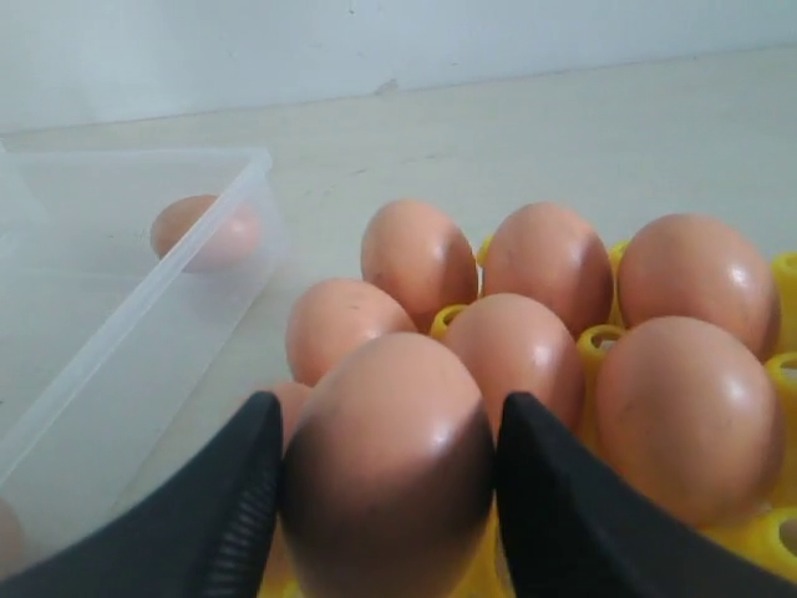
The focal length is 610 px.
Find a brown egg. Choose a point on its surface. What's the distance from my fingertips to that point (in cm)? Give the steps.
Where the fingertips would meet: at (393, 436), depth: about 12.0 cm
Brown egg: at (389, 486), depth: about 9.6 cm
Forward = object depth - fingertip depth = 9.6 - 12.0 = -2.4 cm
Right of the fingertips: about -0.1 cm
Down from the fingertips: about 0.1 cm
Straight-line distance = sqrt(forward^2 + right^2 + down^2) = sqrt((-2.4)^2 + (-0.1)^2 + 0.1^2) = 2.4 cm
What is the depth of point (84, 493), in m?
0.22
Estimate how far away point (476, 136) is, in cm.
39.9
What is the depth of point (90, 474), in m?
0.22
